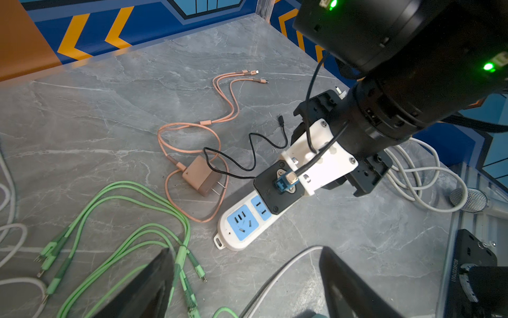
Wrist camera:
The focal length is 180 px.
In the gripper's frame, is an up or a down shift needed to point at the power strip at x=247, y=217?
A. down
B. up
A
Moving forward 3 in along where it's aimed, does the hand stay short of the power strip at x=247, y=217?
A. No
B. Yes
B
